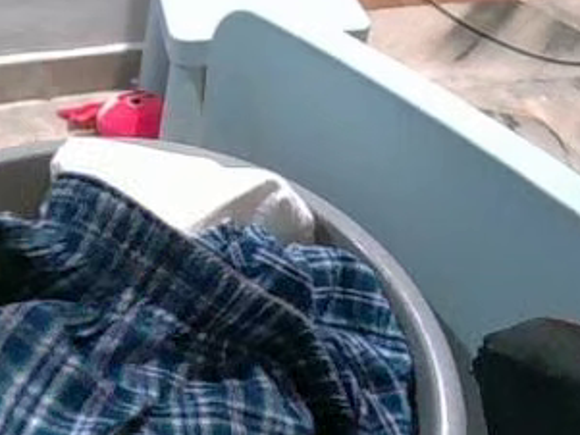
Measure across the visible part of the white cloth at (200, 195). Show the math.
Actual span ≈ 14.0 cm
Edges: (51, 165), (313, 218)
Apparent span = sqrt((313 - 51)^2 + (218 - 165)^2) = 267 px
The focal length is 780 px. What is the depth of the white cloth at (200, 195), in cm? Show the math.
Distance = focal length * actual span / apparent span = 780 * 14.0 / 267 = 40.9 cm
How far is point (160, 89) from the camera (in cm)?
121.9
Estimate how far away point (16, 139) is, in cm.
125.9
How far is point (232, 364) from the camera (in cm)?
32.3
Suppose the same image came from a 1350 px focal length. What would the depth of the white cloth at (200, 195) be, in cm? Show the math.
Distance = focal length * actual span / apparent span = 1350 * 14.0 / 267 = 70.8 cm
